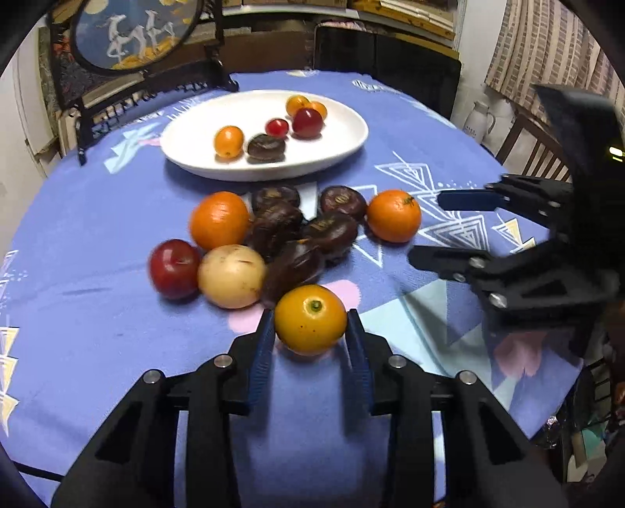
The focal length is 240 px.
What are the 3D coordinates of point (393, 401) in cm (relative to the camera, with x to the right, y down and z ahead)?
(2.6, 4.5, 6.1)

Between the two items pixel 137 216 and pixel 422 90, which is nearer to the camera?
pixel 137 216

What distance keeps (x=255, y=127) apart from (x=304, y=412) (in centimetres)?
32.8

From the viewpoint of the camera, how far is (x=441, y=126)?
368 millimetres

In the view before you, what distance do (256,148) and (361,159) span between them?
12.2cm

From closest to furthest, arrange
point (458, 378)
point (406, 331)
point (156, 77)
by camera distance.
point (458, 378)
point (406, 331)
point (156, 77)

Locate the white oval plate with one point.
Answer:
[344,149]

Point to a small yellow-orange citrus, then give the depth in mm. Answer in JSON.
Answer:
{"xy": [309, 328], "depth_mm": 100}

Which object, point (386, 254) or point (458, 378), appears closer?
point (458, 378)

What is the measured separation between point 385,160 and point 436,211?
0.316ft

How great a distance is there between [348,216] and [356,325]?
8.5 cm

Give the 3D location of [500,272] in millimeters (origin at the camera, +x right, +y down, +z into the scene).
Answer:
(93, 8, 89)

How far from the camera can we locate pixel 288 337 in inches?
4.08

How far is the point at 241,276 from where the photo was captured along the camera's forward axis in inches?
5.13

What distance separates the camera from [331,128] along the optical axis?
0.973ft

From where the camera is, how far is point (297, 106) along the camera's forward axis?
0.945 feet

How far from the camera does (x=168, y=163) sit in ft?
0.806

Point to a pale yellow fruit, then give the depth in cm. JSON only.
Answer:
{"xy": [231, 276], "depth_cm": 12.9}

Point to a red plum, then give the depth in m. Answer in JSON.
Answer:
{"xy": [174, 268], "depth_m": 0.127}

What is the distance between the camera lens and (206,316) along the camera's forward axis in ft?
0.464

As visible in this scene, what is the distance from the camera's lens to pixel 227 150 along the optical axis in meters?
0.220
